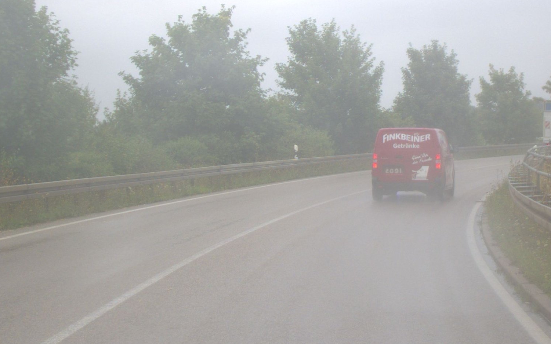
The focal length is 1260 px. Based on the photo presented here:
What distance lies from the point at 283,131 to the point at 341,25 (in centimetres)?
1813

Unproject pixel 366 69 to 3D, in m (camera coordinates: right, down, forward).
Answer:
(4.82, -5.38, 66.63)

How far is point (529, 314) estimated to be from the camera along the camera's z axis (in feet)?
38.2

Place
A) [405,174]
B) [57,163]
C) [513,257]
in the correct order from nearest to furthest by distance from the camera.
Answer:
1. [513,257]
2. [405,174]
3. [57,163]

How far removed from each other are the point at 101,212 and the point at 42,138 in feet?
15.7

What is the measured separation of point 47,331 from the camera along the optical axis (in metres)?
10.3

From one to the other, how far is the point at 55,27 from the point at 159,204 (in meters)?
5.64

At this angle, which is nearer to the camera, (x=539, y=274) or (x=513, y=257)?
(x=539, y=274)

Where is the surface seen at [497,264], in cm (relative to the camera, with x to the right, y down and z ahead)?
(285, 119, 1620)

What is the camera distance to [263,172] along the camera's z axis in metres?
45.0

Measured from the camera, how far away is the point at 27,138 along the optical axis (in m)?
31.5

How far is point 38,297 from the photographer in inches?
482

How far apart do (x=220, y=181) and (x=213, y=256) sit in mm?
22394

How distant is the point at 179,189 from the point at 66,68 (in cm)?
514

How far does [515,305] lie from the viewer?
12.0 metres

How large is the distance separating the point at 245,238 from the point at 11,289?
7.24 metres

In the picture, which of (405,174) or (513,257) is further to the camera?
(405,174)

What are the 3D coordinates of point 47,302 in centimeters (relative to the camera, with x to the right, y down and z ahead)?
(-219, 125, 1209)

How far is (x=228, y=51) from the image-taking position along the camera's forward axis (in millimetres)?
51037

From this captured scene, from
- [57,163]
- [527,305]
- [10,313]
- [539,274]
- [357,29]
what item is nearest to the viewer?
[10,313]

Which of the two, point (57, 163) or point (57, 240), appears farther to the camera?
point (57, 163)

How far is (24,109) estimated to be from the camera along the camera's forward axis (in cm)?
3109

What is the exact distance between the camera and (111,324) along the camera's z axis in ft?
35.0
